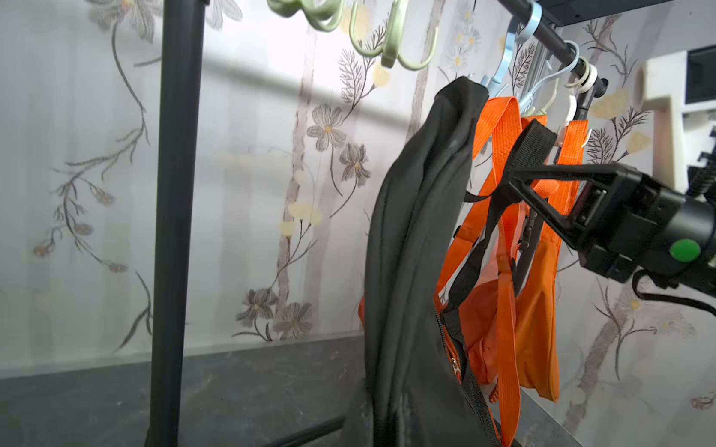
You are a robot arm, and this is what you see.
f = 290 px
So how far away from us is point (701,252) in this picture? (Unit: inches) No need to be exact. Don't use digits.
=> Six inches.
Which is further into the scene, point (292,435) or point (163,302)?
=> Point (292,435).
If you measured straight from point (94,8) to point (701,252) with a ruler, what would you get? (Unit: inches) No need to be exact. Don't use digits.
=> Thirty inches.
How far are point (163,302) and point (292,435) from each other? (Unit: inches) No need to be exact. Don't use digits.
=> Fifteen inches.
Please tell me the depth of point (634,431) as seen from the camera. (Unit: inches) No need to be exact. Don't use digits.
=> Twenty-two inches.
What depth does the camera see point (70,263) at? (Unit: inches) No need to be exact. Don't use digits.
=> Twenty-two inches.
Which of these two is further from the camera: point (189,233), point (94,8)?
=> Point (94,8).
